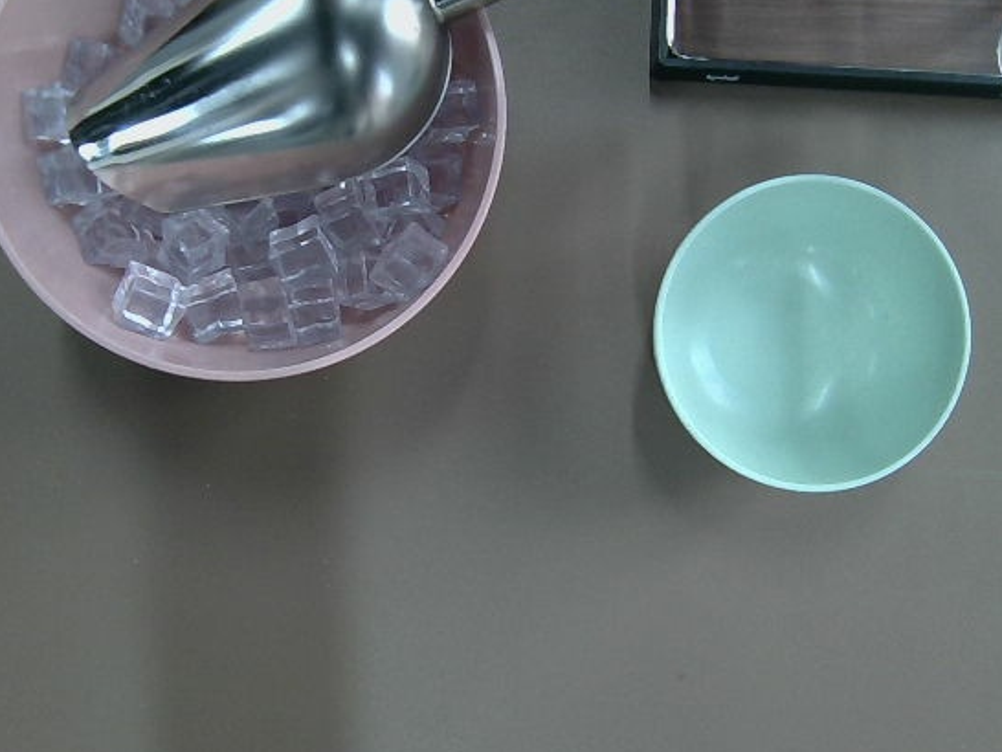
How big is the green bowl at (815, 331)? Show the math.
Actual size ≈ 13.4 cm
Edge pixels: (812, 175), (812, 490)
Size in pixels = 490 − 175 = 315 px
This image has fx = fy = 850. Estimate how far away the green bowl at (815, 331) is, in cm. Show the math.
Depth = focal length × actual size ÷ size in pixels = 850 × 13.4 ÷ 315 = 36.2 cm
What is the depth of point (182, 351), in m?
0.340
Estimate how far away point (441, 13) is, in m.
0.303
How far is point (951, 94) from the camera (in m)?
0.415
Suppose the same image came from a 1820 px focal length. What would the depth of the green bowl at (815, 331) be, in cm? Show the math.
Depth = focal length × actual size ÷ size in pixels = 1820 × 13.4 ÷ 315 = 77.4 cm
